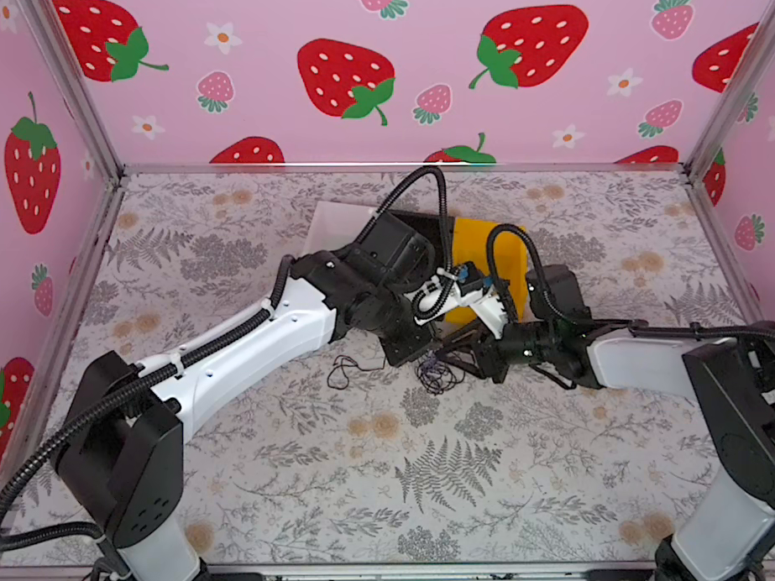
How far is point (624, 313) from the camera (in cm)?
102.0
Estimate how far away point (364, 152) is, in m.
1.245
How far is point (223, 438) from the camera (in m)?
0.890
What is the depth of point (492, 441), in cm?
88.8
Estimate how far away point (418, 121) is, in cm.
119.7
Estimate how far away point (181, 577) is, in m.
0.632
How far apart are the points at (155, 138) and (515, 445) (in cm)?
87.0
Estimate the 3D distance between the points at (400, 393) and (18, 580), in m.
0.557
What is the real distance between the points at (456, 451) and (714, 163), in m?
0.801
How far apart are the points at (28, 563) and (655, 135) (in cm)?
125.7
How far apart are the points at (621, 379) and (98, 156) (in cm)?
102.2
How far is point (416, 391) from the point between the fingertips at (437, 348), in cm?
8.2
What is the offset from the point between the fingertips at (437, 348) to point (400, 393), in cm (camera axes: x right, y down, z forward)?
-5.3, 7.4, 2.9
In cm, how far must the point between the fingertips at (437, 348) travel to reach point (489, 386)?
11.2
